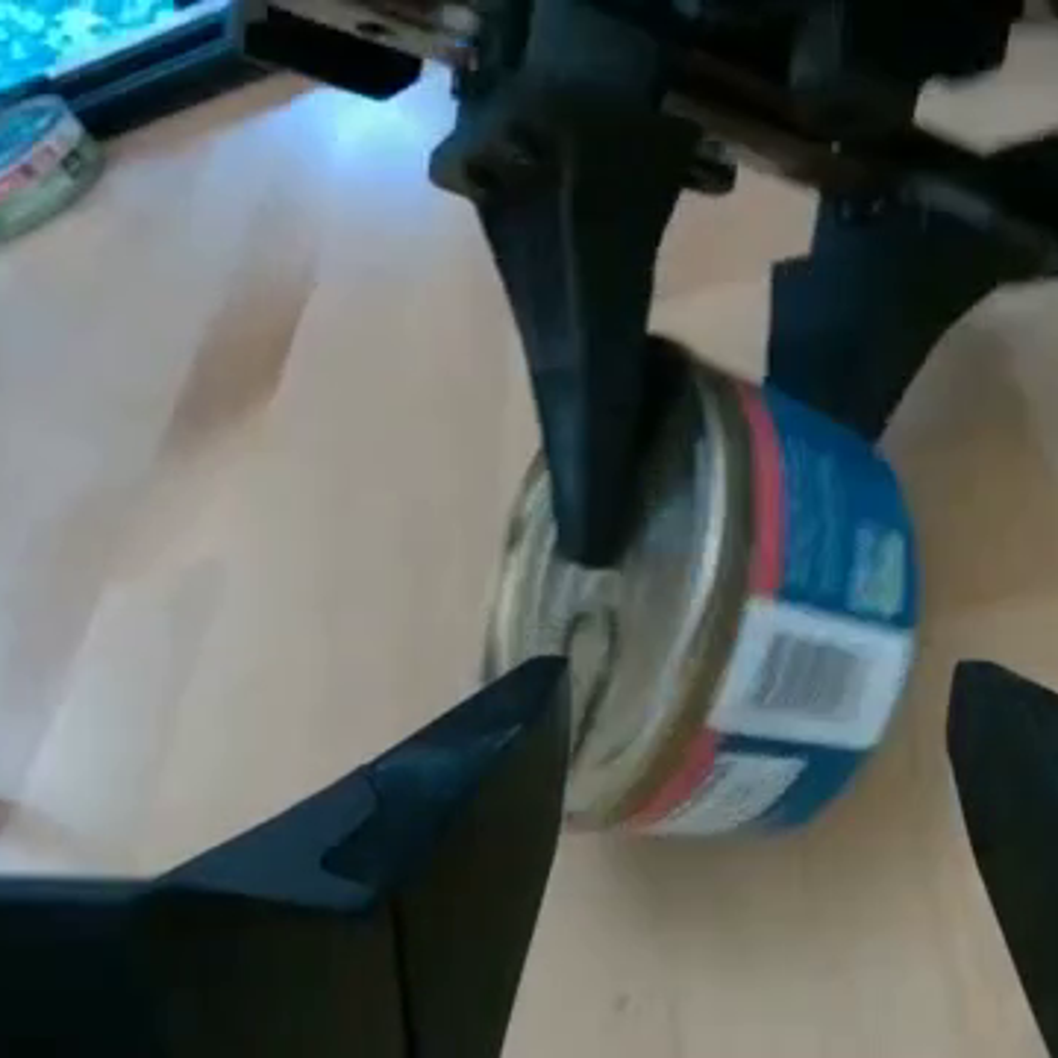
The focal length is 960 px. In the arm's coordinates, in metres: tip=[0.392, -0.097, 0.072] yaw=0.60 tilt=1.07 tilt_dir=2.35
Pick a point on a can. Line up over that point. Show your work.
Can: pixel (736, 642)
Going straight down, the gripper lands at: (878, 922)
Gap right in the picture ≈ -0.006 m
Gap up in the picture ≈ 0.019 m
Picture right, in the arm's axes = (cos(yaw), sin(yaw)) = (cos(0.60), sin(0.60)) = (0.825, 0.565)
Picture up, in the arm's axes = (-sin(yaw), cos(yaw)) = (-0.565, 0.825)
Move = gap right × picture right + gap up × picture up = -0.006 × (0.825, 0.565) + 0.019 × (-0.565, 0.825) = (-0.016, 0.012) m
New position = tip + move = (0.392, -0.097) + (-0.016, 0.012) = (0.376, -0.085) m
Distance to move = √((-0.016)² + 0.012²) = 0.02000 m
Lined up before moving (within 0.02 m)? 0.02000 ≥ 0.02, so no
